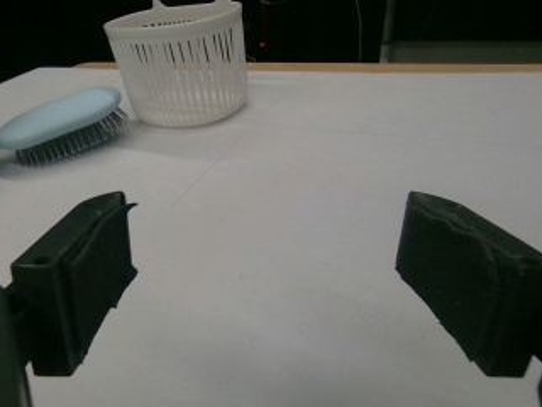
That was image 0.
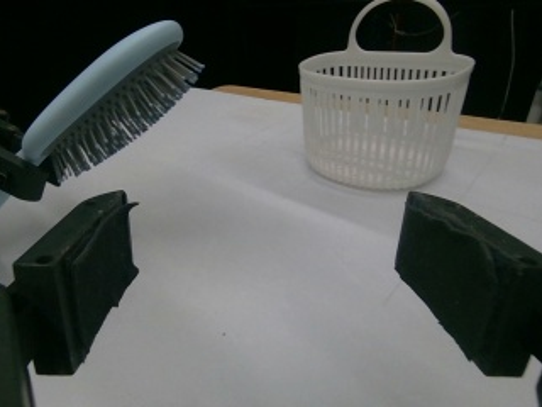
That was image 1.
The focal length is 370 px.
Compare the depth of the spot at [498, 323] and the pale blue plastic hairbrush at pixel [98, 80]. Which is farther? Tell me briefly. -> Looks like the pale blue plastic hairbrush at pixel [98, 80].
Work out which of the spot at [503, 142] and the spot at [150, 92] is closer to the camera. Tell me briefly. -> The spot at [150, 92], by the look of it.
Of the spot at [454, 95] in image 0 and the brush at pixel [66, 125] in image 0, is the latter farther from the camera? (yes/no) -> No.
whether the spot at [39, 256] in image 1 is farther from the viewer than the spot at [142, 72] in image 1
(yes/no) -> No.
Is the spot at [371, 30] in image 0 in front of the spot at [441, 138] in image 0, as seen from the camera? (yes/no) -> No.
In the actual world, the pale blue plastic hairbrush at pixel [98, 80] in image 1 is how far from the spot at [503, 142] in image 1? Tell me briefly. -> ~37.9 cm
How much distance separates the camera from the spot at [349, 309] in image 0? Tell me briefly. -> 17.6 cm from the camera.
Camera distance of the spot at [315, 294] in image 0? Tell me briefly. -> Estimated at 18.4 cm.
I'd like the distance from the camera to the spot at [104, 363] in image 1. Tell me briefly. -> Its depth is about 18.9 cm.
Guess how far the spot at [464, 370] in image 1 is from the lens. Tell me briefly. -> Approximately 18.2 cm.
